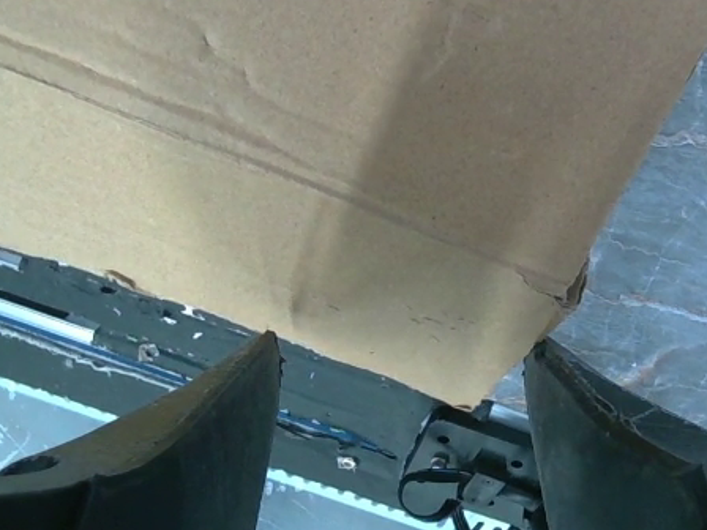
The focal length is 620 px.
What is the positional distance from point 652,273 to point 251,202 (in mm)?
174

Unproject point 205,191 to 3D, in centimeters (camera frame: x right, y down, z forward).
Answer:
(-3.0, -1.5, 12.8)

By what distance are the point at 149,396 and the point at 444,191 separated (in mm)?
289

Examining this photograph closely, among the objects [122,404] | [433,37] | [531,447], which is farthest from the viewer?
[122,404]

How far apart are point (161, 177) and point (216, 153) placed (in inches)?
0.59

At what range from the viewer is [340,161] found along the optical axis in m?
0.116

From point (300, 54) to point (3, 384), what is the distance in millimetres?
366

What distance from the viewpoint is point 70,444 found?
0.088 metres

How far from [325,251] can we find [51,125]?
0.058 meters

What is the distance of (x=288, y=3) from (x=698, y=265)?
19.5cm

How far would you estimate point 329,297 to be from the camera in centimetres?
14.3

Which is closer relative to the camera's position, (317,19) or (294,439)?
(317,19)

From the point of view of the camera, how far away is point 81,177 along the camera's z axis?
133 mm

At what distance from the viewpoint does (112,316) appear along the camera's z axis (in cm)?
33.0

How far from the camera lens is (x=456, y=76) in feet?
0.329

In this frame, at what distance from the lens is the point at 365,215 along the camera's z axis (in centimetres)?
12.3

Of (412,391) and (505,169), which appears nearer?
(505,169)

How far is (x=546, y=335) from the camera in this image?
0.137 metres

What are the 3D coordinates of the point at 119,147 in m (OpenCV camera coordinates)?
(-0.046, -0.023, 0.125)

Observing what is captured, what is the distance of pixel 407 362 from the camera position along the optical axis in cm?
15.4

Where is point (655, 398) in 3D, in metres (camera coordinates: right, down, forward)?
(0.139, 0.061, 0.271)

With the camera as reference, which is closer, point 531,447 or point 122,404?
point 531,447

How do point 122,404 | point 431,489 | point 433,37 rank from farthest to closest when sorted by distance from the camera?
point 122,404
point 431,489
point 433,37
